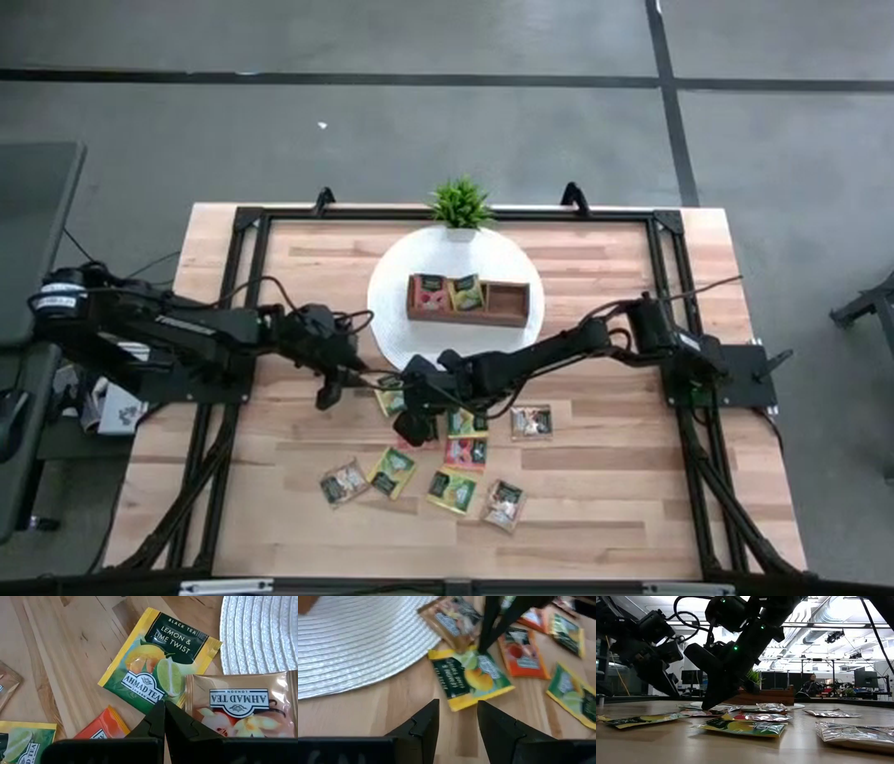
how far do I still have to push forward to be even with the lemon sachet at (470,678)
A) 1 in B) 2 in
B)
Say whether the arm needs to shift left or right to align with the lemon sachet at (470,678).
A) left B) right
B)
